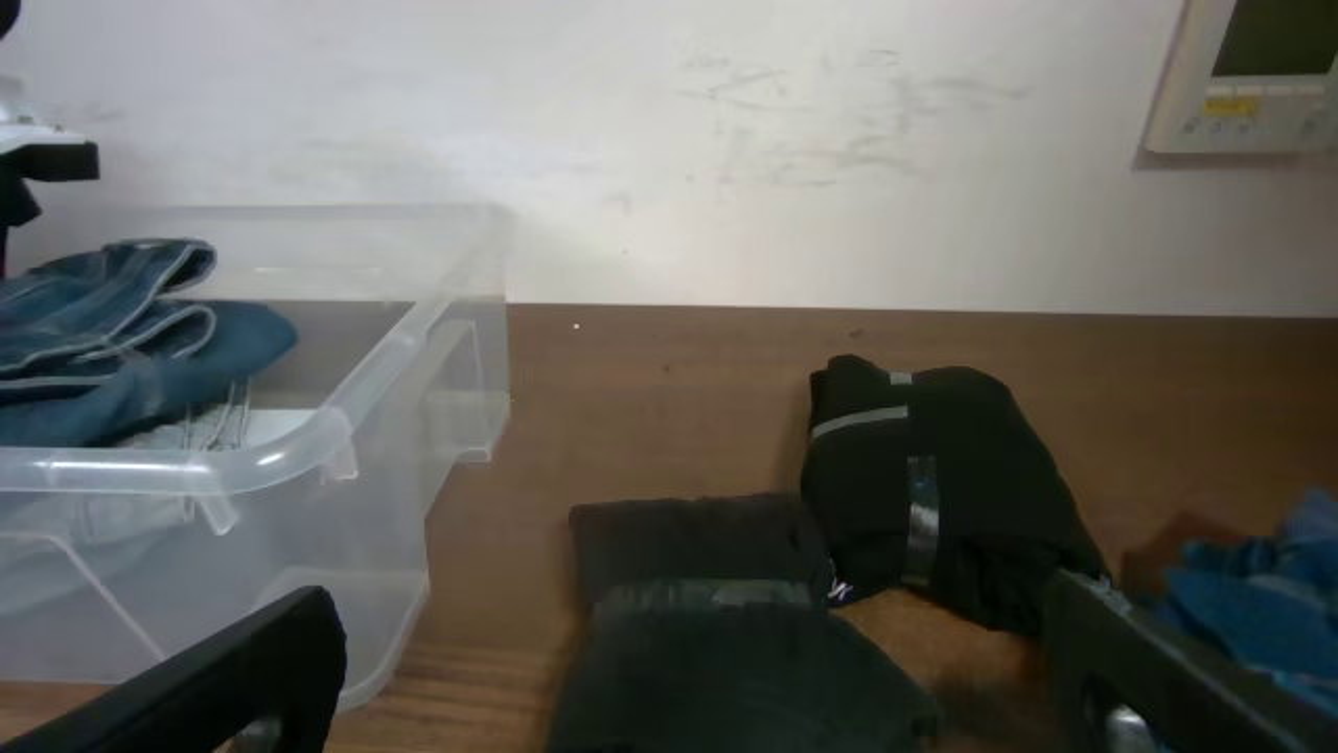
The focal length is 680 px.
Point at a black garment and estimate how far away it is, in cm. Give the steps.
Position in the image: (1006, 534)
Edge pixels: (803, 480), (1075, 510)
Apparent size = sqrt((1075 - 803)^2 + (510 - 480)^2) = 274 px
Physical size: about 12.3 cm
Distance = focal length * physical size / apparent size = 680 * 12.3 / 274 = 30.5 cm
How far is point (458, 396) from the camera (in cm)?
36.7
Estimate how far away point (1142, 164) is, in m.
0.535
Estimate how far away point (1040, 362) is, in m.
0.527
